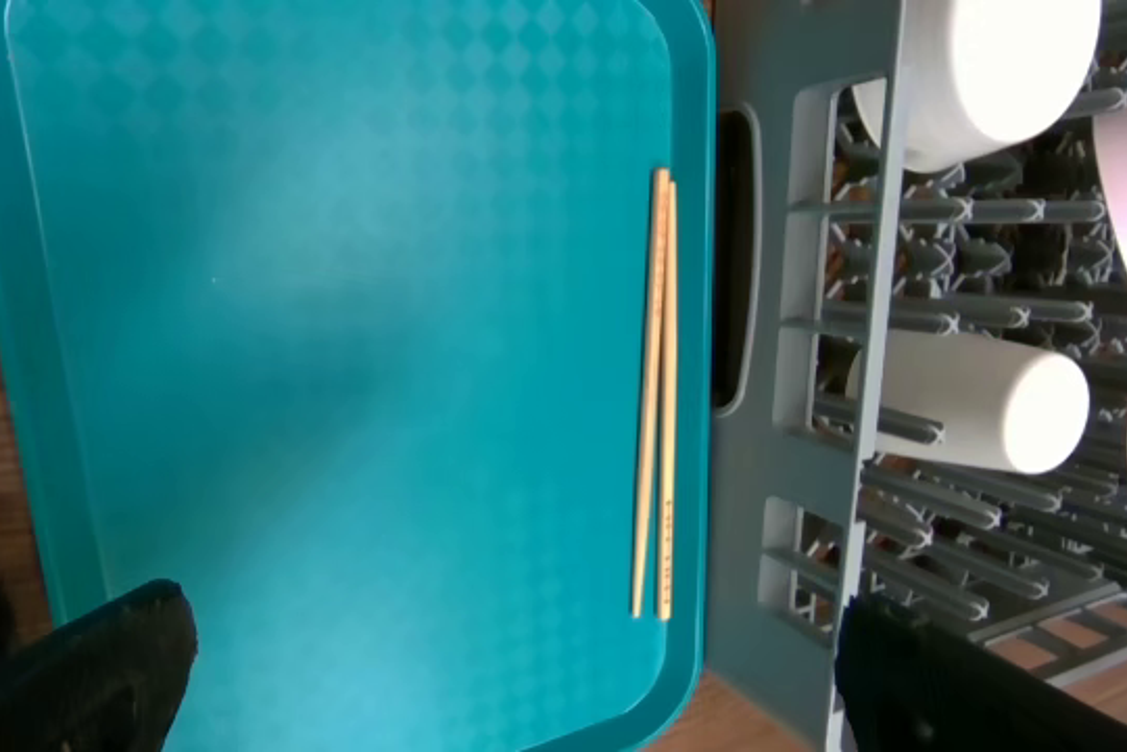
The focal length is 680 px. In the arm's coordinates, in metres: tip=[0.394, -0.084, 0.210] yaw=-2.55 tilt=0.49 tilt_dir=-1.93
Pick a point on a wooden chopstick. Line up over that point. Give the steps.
Wooden chopstick: pixel (662, 174)
Going straight down, the gripper lands at: (315, 375)
Offset right in the image: about 0.170 m
Offset up in the image: about 0.092 m
Image right, in the arm's axes = (cos(yaw), sin(yaw)) = (cos(-2.55), sin(-2.55)) = (-0.830, -0.558)
Image up, in the arm's axes = (-sin(yaw), cos(yaw)) = (0.558, -0.830)
Move = offset right * image right + offset up * image up = 0.170 * (-0.830, -0.558) + 0.092 * (0.558, -0.830) = (-0.090, -0.171) m
Goal = tip + move = (0.394, -0.084) + (-0.090, -0.171) = (0.304, -0.255) m
Distance to move = sqrt((-0.090)^2 + (-0.171)^2) = 0.193 m
Lined up before moving (within 0.02 m)? 0.193 >= 0.02, so no
